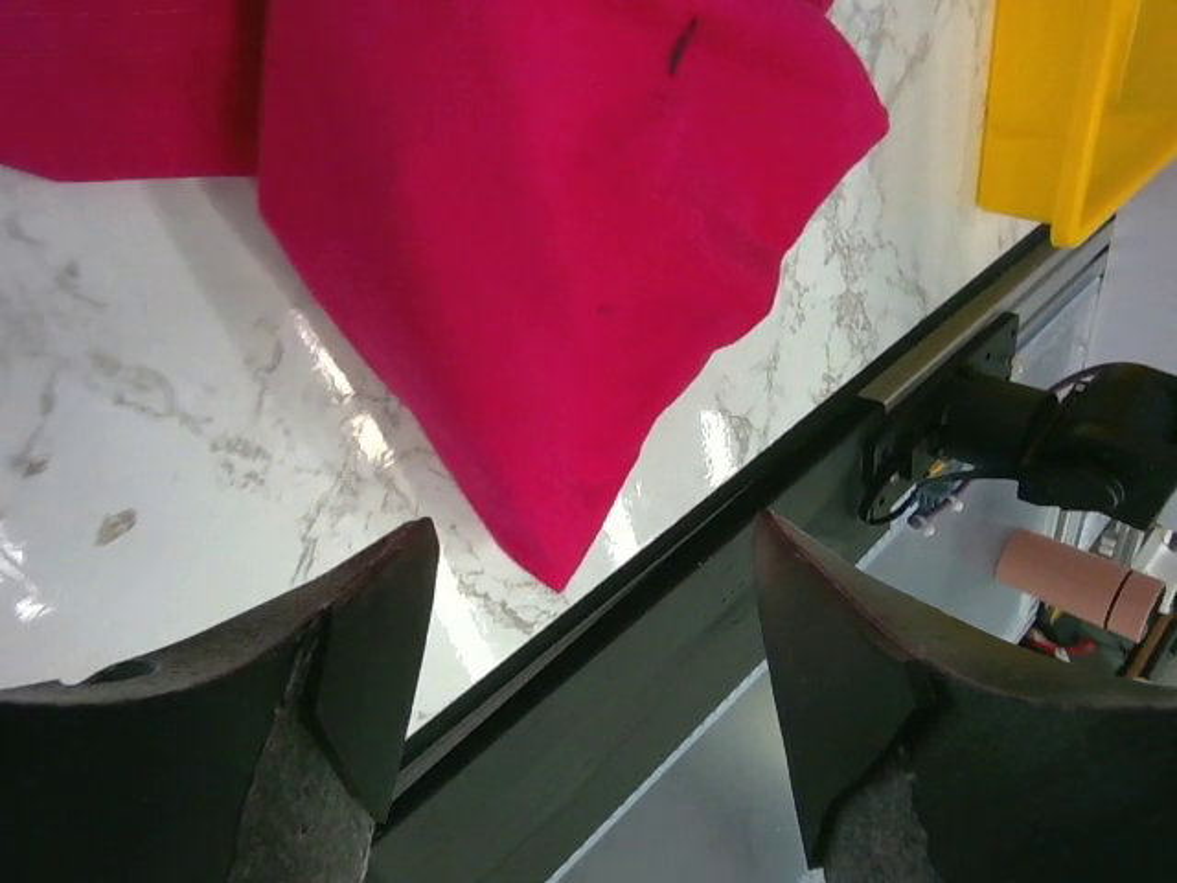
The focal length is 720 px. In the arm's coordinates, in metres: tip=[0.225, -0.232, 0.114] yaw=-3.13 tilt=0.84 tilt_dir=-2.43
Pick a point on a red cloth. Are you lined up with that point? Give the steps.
Red cloth: at (574, 252)
Spot straight below the gripper: (374, 409)
Error right in the picture ≈ 0.050 m
Error up in the picture ≈ 0.046 m
Picture right, in the arm's axes = (cos(yaw), sin(yaw)) = (cos(-3.13), sin(-3.13)) = (-1.000, -0.012)
Picture up, in the arm's axes = (-sin(yaw), cos(yaw)) = (0.012, -1.000)
Move = error right × picture right + error up × picture up = 0.050 × (-1.000, -0.012) + 0.046 × (0.012, -1.000) = (-0.049, -0.047) m
New position = tip + move = (0.225, -0.232) + (-0.049, -0.047) = (0.176, -0.279) m
Length of the move = √((-0.049)² + (-0.047)²) = 0.068 m
Lined up (within 0.02 m)? 0.068 ≥ 0.02, so no
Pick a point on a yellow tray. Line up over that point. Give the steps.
Yellow tray: at (1080, 118)
Spot straight below the gripper: (374, 409)
Error right in the picture ≈ 0.372 m
Error up in the picture ≈ 0.092 m
Picture right, in the arm's axes = (cos(yaw), sin(yaw)) = (cos(-3.13), sin(-3.13)) = (-1.000, -0.012)
Picture up, in the arm's axes = (-sin(yaw), cos(yaw)) = (0.012, -1.000)
Move = error right × picture right + error up × picture up = 0.372 × (-1.000, -0.012) + 0.092 × (0.012, -1.000) = (-0.371, -0.096) m
New position = tip + move = (0.225, -0.232) + (-0.371, -0.096) = (-0.146, -0.328) m
Length of the move = √((-0.371)² + (-0.096)²) = 0.383 m
Already lined up (within 0.02 m)? 0.383 ≥ 0.02, so no
